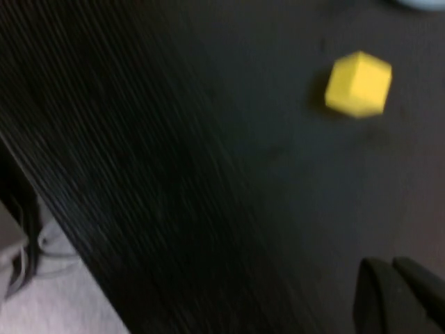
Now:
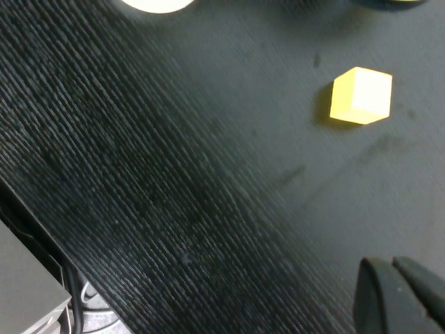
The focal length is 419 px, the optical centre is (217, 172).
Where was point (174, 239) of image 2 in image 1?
[151, 194]
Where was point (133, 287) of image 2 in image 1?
[102, 234]
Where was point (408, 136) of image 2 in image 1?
[396, 131]
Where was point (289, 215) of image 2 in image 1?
[268, 189]
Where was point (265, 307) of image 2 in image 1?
[229, 273]
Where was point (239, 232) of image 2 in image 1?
[216, 198]
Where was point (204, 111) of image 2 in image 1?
[201, 72]
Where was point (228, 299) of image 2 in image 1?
[195, 260]
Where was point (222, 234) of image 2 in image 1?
[200, 198]
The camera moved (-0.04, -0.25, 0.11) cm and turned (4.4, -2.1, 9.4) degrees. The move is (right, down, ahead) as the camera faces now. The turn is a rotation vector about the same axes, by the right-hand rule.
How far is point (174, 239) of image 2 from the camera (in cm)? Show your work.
In image 1: (151, 194)
Lens distortion: small
Without the rotation = (151, 194) rotated by (-4.4, 2.1, -9.4) degrees = (173, 235)
Parallax in y = 235 − 239 = -4 px, too small to triangulate
Estimated depth ≈ 32.2 cm
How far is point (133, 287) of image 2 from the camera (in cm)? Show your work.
In image 1: (102, 234)
Lens distortion: small
Without the rotation = (102, 234) rotated by (-4.4, 2.1, -9.4) degrees = (131, 283)
Parallax in y = 283 − 287 = -4 px, too small to triangulate
Estimated depth ≈ 31.1 cm
